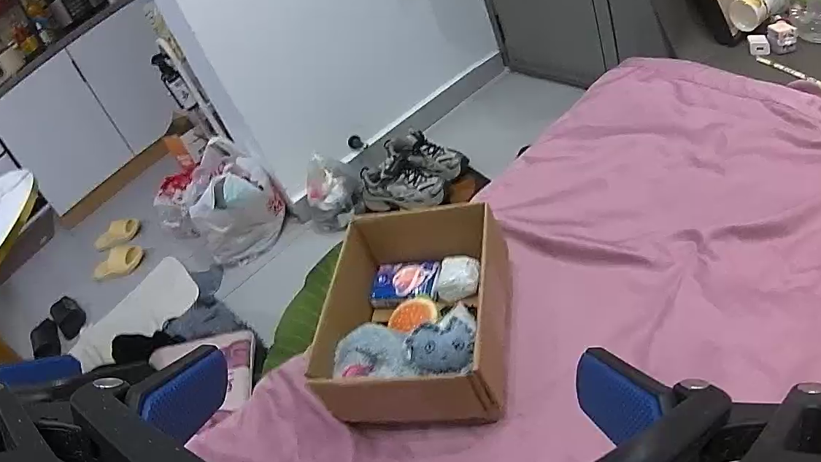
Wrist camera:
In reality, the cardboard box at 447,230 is 179 millimetres wide.
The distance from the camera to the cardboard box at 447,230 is 577 millimetres.
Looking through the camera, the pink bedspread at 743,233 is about 486 millimetres away.
